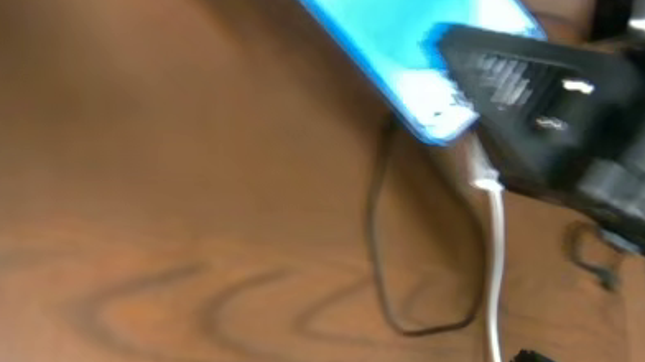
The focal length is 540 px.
> Of the spot at pixel (298,78) and the spot at pixel (155,37), which is a longer way from the camera?
spot at pixel (298,78)
> Who is nearer to the camera, the spot at pixel (609,300) or the spot at pixel (60,239)?
spot at pixel (60,239)
> What's the depth of the spot at pixel (125,229) in this frame, in centimetres? Digits only.
36.2
> Depth estimate for the spot at pixel (99,56), please. In centimetres, please. Digits only.
36.6
> What distance separates the spot at pixel (130,346) from the camera, in centimetres? Digits only.
35.2
> Please compute the straight-line distance between the spot at pixel (125,229) and the spot at pixel (99,56). In centimetres, please. Digits only.
12.5
